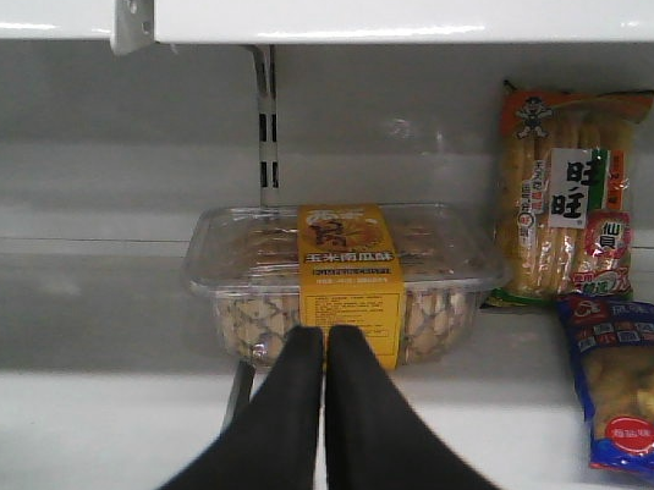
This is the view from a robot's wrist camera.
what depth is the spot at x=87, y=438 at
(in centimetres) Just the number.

42.0

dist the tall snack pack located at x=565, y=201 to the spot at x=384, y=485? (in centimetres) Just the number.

52.4

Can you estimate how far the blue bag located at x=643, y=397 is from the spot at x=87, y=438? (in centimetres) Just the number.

37.0

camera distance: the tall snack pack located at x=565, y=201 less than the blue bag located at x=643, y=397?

No.

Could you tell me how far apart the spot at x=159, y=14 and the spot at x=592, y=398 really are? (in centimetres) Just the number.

36.8

